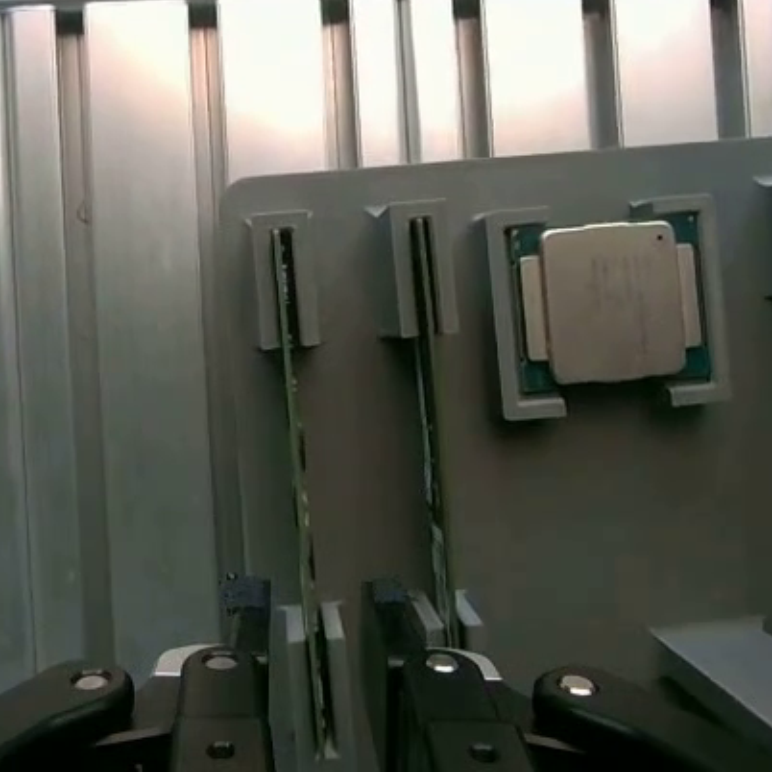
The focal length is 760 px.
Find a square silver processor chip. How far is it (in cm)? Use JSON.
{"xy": [611, 277], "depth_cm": 20.6}
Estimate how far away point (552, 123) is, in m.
0.228
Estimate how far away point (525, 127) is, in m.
0.228
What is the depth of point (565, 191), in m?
0.221
